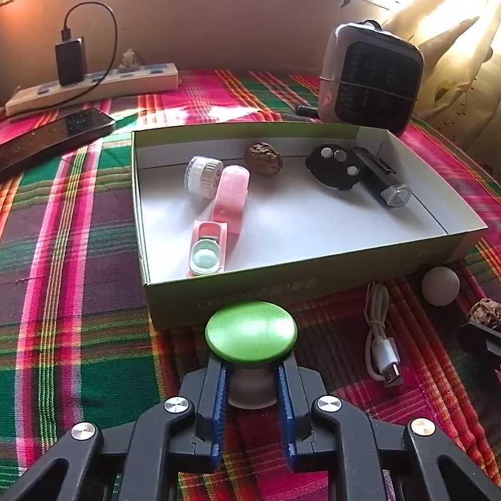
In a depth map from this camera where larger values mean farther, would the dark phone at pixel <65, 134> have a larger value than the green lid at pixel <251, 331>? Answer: yes
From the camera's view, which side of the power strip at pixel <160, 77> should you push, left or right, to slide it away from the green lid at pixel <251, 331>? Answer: right
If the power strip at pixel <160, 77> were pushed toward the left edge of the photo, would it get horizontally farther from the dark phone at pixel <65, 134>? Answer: no
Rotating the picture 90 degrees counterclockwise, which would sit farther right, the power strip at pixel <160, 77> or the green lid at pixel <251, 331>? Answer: the green lid
